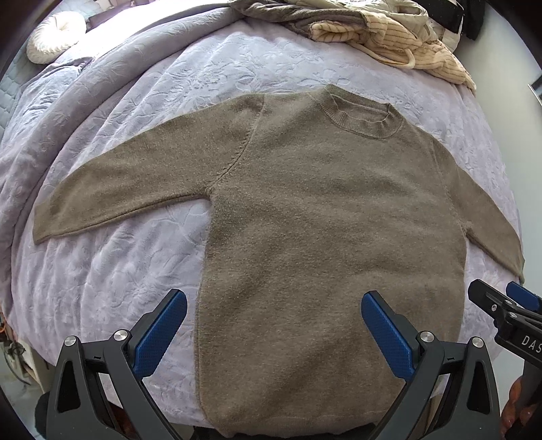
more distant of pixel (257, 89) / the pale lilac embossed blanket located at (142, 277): pixel (257, 89)
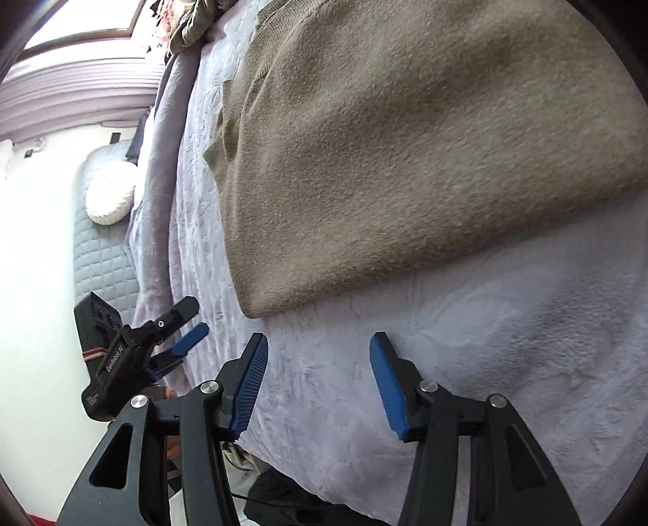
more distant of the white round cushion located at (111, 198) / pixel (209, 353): the white round cushion located at (111, 198)
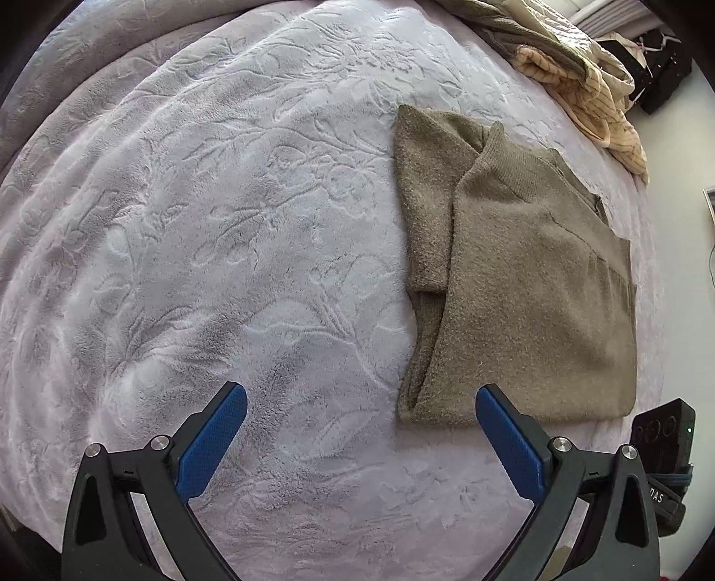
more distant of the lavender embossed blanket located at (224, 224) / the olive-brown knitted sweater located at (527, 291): the olive-brown knitted sweater
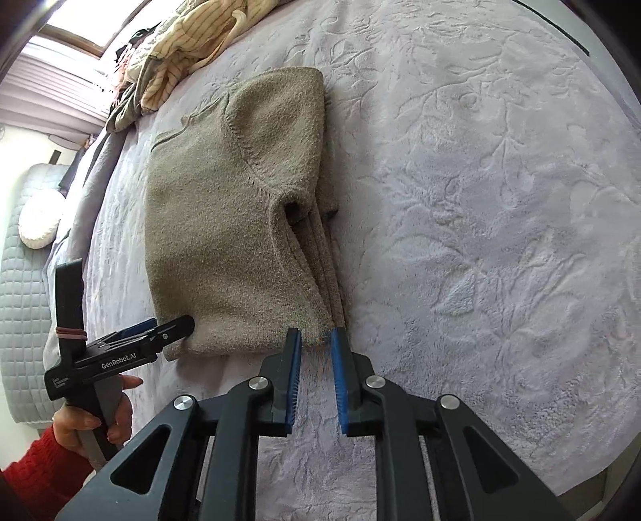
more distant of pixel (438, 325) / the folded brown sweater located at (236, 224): the folded brown sweater located at (236, 224)
